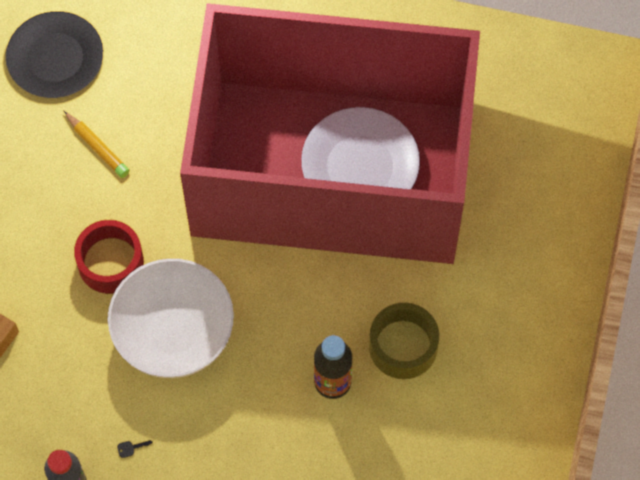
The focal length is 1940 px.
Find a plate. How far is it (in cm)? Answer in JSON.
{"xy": [54, 54], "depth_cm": 289.4}
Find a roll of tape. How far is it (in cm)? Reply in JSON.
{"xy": [411, 316], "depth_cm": 271.4}
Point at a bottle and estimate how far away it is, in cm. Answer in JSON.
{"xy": [63, 466], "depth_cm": 253.7}
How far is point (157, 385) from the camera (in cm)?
270.1
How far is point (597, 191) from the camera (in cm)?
281.2
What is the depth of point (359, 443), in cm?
266.9
